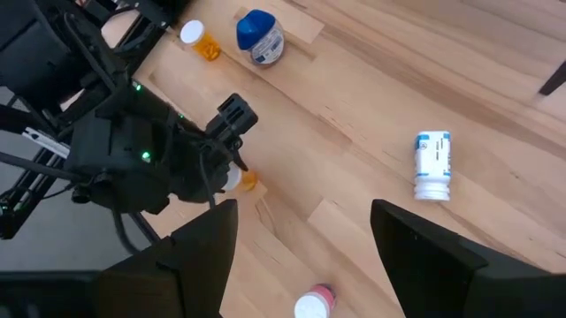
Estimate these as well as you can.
Q1. how far away is the spot at pixel 406,184 from the camera in this shot
A1. about 390 mm

Q2. I'm trying to tell which is farther from the camera, the spot at pixel 160,162 or the spot at pixel 467,209.
A2. the spot at pixel 467,209

Q3. Guess how far the spot at pixel 233,100 is from the lens.
A3. about 348 mm

Q4. How far is the spot at pixel 188,100 from me, looking through this camera?
A4. about 551 mm

Q5. Which object, the spot at pixel 153,158 or the spot at pixel 475,177, has more distance to the camera?
A5. the spot at pixel 475,177

